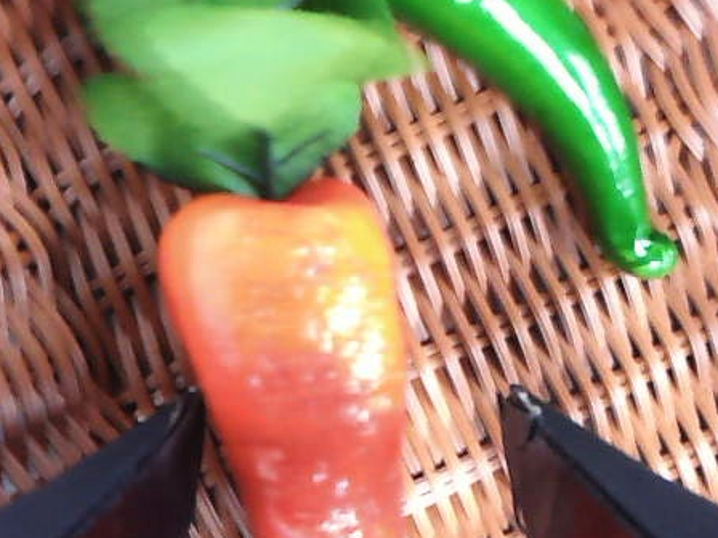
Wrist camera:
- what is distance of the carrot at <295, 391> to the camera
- Around 4.5in
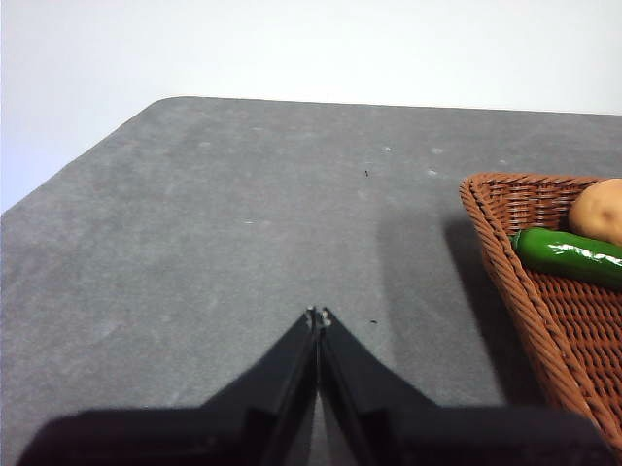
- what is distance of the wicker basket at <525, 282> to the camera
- Around 9.7in
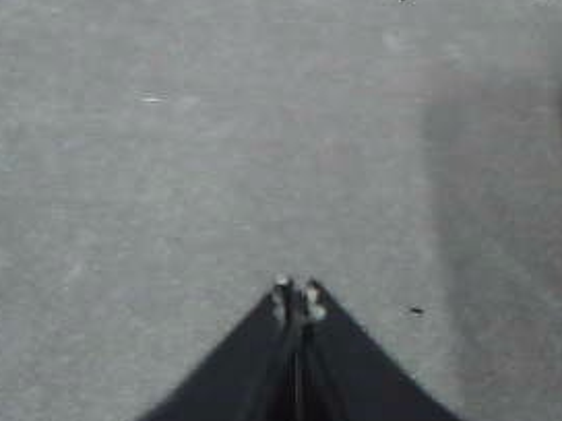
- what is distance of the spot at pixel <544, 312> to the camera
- Around 12.1in
